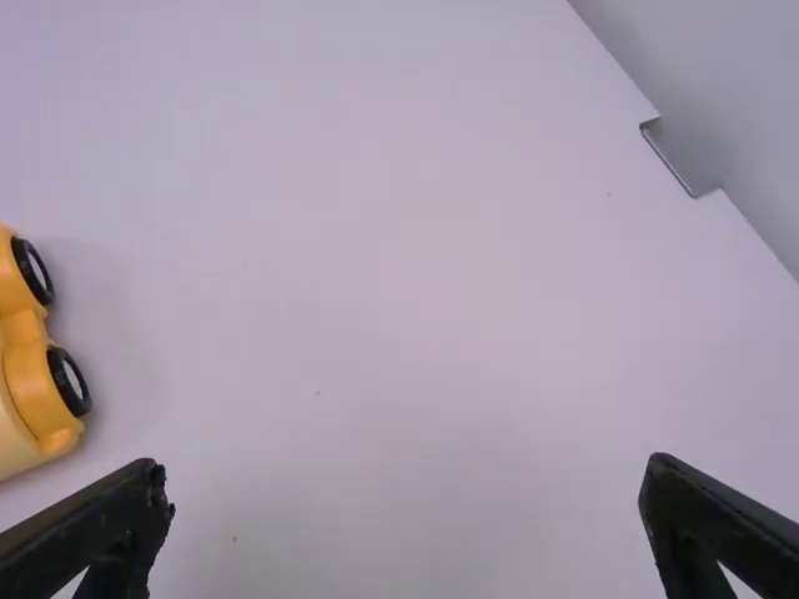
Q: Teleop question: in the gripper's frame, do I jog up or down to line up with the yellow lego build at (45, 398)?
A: Move down.
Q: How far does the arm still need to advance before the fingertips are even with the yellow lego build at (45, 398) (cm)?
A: Estimated 5.8 cm.
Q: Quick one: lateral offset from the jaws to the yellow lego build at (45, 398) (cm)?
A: Probably 11.7 cm to the left.
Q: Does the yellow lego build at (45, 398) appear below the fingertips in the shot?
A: No.
